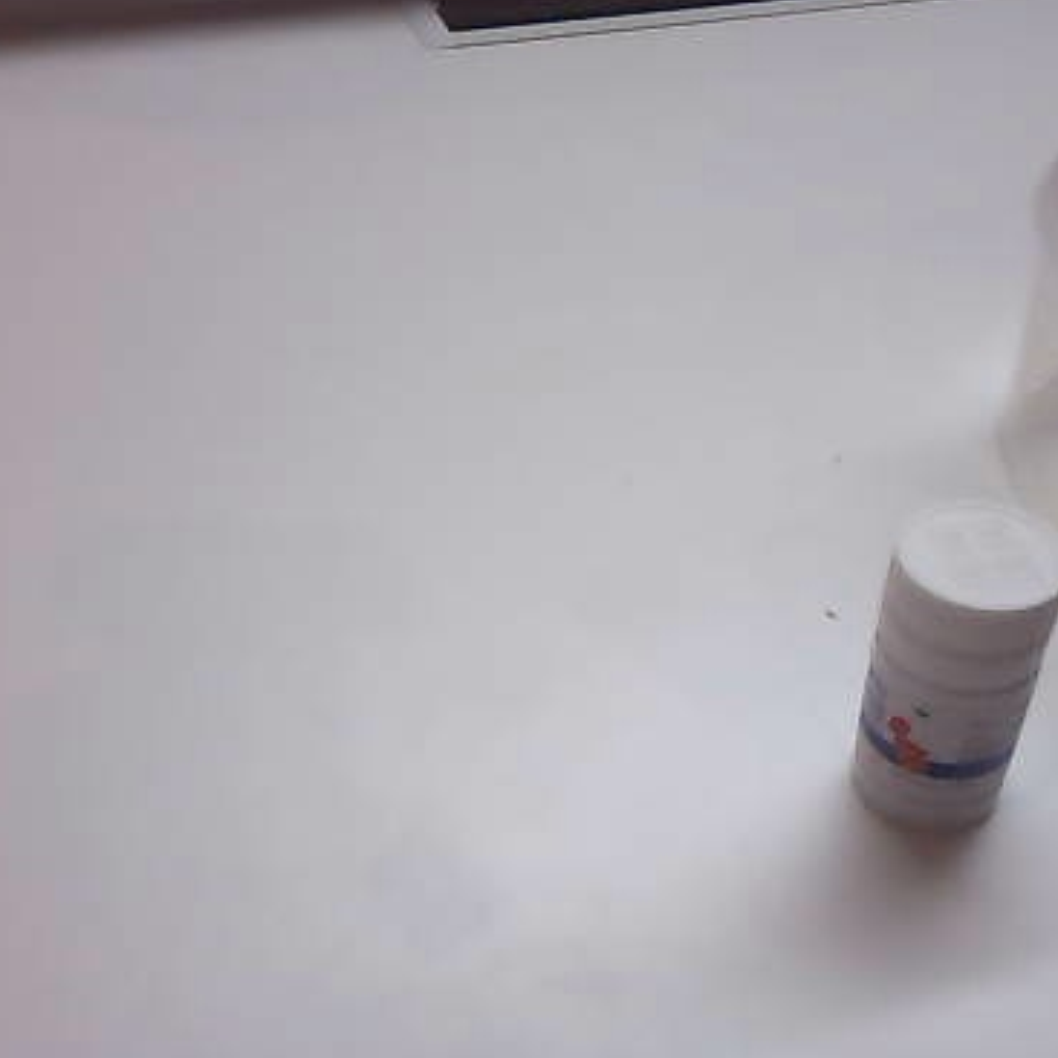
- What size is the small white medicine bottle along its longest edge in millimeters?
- 70 millimetres
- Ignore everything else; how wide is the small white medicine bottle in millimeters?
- 32 millimetres
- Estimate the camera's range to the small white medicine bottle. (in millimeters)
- 240 millimetres
